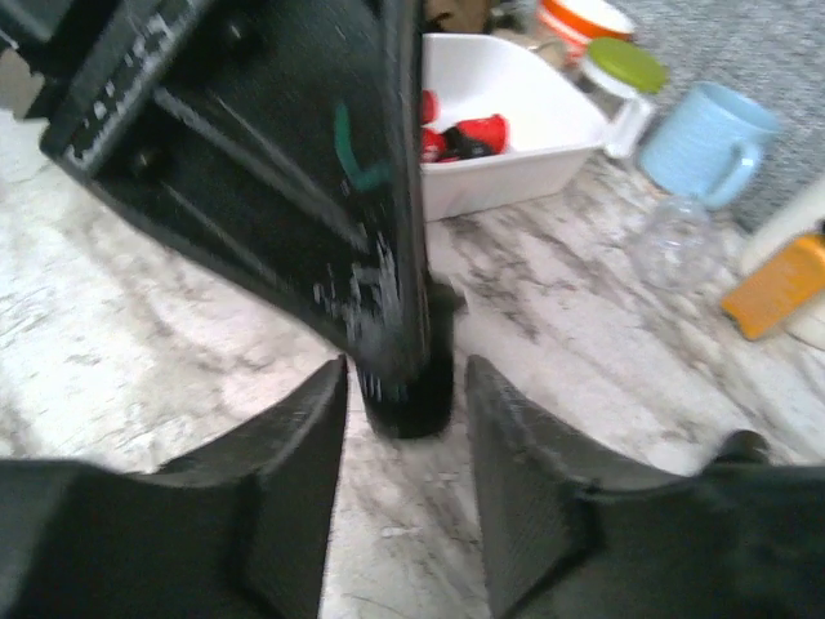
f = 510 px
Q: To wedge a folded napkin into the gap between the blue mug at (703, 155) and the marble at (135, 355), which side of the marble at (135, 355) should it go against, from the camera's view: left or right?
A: right
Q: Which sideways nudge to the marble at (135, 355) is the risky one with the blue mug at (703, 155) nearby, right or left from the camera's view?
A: right
